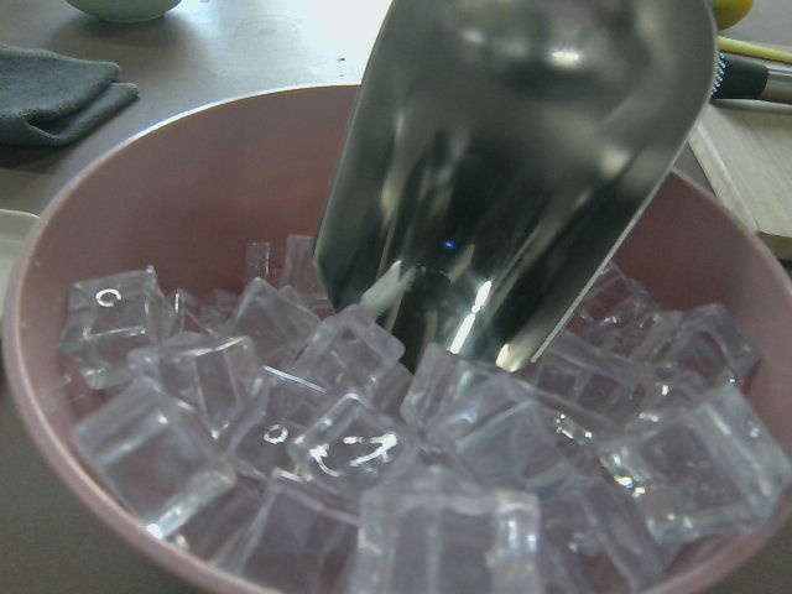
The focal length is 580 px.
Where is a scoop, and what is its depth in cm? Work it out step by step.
Position in the image: (517, 129)
Opposite edges: (350, 120), (642, 210)
Size in the image = sqrt((642 - 350)^2 + (210 - 120)^2) = 306 px
Actual size ≈ 8.6 cm
Distance = focal length * actual size / size in the image = 580 * 8.6 / 306 = 16.3 cm
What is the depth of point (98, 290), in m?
0.178
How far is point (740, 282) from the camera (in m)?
0.176
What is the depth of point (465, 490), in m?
0.112
